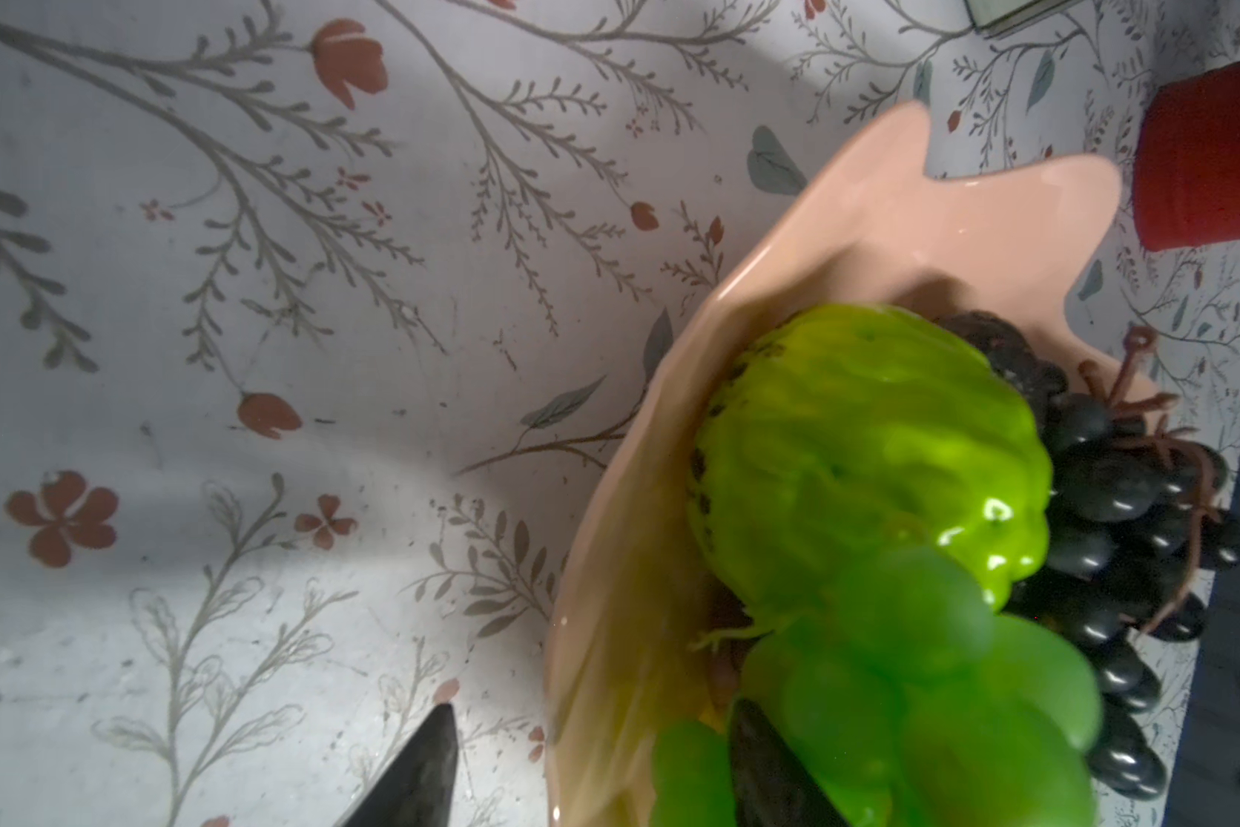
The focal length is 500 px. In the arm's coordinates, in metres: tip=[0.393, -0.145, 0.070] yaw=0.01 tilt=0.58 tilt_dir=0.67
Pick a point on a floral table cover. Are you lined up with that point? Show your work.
Floral table cover: at (187, 387)
Going straight down, the gripper lands at: (494, 614)
Gap right in the picture ≈ -0.065 m
Gap up in the picture ≈ 0.061 m
Picture right, in the arm's axes = (cos(yaw), sin(yaw)) = (cos(0.01), sin(0.01)) = (1.000, 0.010)
Picture up, in the arm's axes = (-sin(yaw), cos(yaw)) = (-0.010, 1.000)
Move = gap right × picture right + gap up × picture up = -0.065 × (1.000, 0.010) + 0.061 × (-0.010, 1.000) = (-0.066, 0.060) m
New position = tip + move = (0.393, -0.145) + (-0.066, 0.060) = (0.327, -0.085) m
Length of the move = √((-0.066)² + 0.060²) = 0.089 m
Lined up (within 0.02 m)? 0.089 ≥ 0.02, so no
